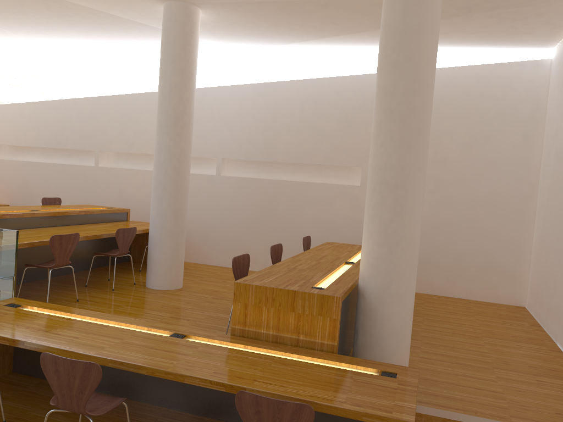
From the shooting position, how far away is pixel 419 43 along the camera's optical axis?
3433mm

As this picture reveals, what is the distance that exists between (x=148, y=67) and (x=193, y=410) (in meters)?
5.95

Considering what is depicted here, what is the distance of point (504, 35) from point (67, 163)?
23.0ft

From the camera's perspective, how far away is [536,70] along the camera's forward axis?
609 centimetres

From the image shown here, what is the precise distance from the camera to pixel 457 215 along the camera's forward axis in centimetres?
641

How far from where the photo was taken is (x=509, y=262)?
20.5 ft

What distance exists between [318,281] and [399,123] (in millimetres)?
1293

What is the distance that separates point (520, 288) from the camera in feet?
20.4

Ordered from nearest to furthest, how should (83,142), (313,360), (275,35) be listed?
(313,360), (275,35), (83,142)

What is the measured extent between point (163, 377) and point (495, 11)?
454cm

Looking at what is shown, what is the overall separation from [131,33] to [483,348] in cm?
601

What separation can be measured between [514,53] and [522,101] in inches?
26.0

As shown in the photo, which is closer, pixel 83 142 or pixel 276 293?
pixel 276 293

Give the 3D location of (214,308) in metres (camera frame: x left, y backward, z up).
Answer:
(0.69, -4.97, -1.00)

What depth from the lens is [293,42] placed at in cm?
650

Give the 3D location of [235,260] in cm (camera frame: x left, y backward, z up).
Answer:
(38, -397, -40)

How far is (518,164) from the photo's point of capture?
618 centimetres

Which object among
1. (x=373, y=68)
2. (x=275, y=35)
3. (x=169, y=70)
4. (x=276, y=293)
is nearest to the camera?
(x=276, y=293)

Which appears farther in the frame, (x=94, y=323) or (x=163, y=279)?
(x=163, y=279)

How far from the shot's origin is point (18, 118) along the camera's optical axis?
8.50 meters

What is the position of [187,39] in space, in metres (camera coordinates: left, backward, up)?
(1.06, -5.49, 1.93)

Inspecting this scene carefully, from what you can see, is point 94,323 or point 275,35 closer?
point 94,323

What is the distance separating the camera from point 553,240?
16.9 feet
